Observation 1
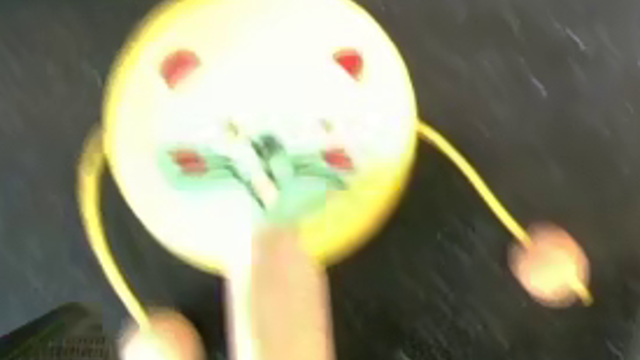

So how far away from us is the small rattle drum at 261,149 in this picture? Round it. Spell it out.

Twelve centimetres.

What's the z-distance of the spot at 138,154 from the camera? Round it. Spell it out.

Twelve centimetres.

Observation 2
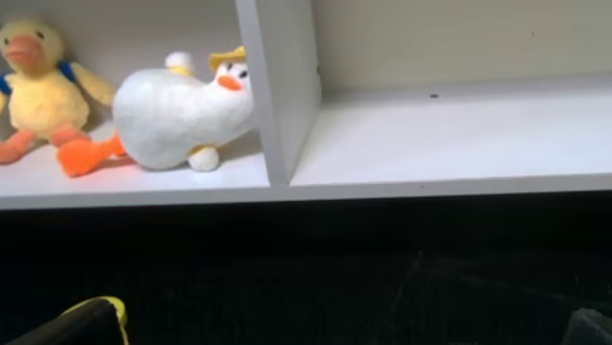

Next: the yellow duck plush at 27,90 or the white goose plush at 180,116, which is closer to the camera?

The white goose plush.

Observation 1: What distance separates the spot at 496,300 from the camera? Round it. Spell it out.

Thirteen centimetres.

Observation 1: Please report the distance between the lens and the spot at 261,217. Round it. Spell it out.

Twelve centimetres.

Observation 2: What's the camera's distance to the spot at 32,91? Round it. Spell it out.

Forty-three centimetres.

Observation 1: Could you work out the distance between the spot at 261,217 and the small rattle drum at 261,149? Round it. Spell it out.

One centimetre.

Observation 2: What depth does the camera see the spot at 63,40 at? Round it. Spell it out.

Forty-seven centimetres.

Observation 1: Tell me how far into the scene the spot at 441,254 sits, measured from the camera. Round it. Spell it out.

Thirteen centimetres.

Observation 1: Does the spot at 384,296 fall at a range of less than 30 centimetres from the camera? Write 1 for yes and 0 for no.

1

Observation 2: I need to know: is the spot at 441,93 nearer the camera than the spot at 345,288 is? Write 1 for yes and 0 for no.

0

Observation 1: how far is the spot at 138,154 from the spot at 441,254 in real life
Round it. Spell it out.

Five centimetres.

